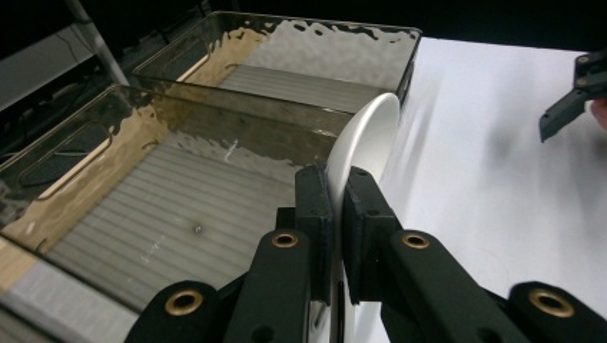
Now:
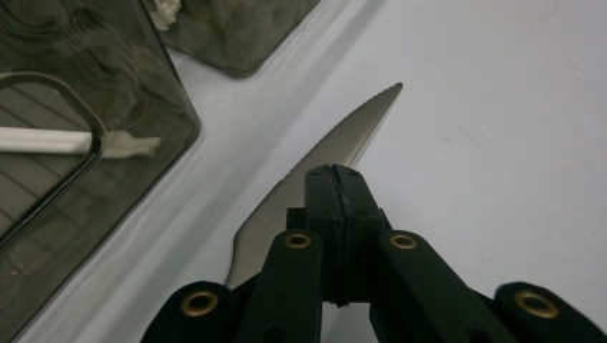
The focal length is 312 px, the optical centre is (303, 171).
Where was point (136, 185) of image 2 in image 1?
out of view
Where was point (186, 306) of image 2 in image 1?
on the gripper
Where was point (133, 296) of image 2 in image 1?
out of view
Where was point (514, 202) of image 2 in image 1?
out of view
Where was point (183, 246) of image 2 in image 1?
out of view
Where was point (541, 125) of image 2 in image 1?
out of view
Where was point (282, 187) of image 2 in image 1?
out of view
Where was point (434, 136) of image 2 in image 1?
out of view
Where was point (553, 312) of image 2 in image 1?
on the gripper
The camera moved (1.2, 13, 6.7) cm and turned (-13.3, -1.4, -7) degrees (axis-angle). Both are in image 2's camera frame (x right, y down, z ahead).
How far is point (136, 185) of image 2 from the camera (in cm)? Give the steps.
Same point in image 1: out of view, so can't triangulate
Depth by eye ≈ 11.1 cm
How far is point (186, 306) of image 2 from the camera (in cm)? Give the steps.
Same point in image 1: it moves with the camera, so can't triangulate
Depth by eye ≈ 5.4 cm
